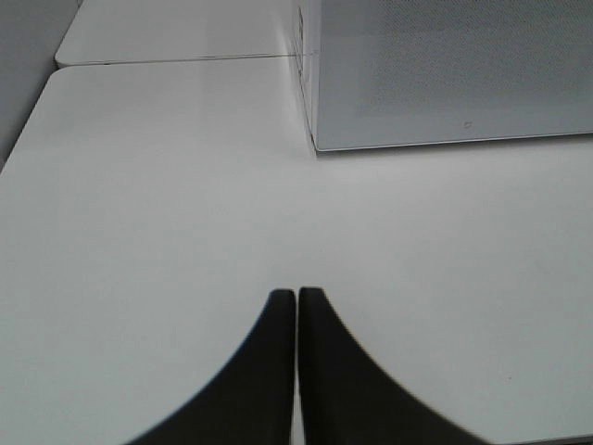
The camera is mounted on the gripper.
Input: How far away does the spot at pixel x=451, y=318 sit from the point where this was shot? Give it in millimeters. Digits only.
Output: 360
Input: the camera and the spot at pixel x=560, y=177 more than 300 mm apart? Yes or no?
Output: Yes.
Input: Compare the depth of the spot at pixel x=141, y=114 and the spot at pixel x=440, y=84; which is closer to the camera?
Output: spot at pixel x=440, y=84
Input: Give me the direct distance from the spot at pixel x=506, y=186 to the spot at pixel x=451, y=318. Give it in millimeters. Digits only.
Output: 166
Input: Order the spot at pixel x=21, y=69 and the spot at pixel x=506, y=186 by distance to the camera: which is closest?
Output: spot at pixel x=506, y=186
Input: How far does the spot at pixel x=560, y=177 sit from the spot at pixel x=141, y=114? Give it in millimeters. Digits only.
Output: 465
Input: How far is the spot at pixel x=362, y=238 from where the picture was taken? Give it in millimeters. Digits only.
Output: 416
Input: From the spot at pixel x=440, y=84, how far is the spot at pixel x=21, y=69? Give it in millimeters. Digits only.
Output: 487
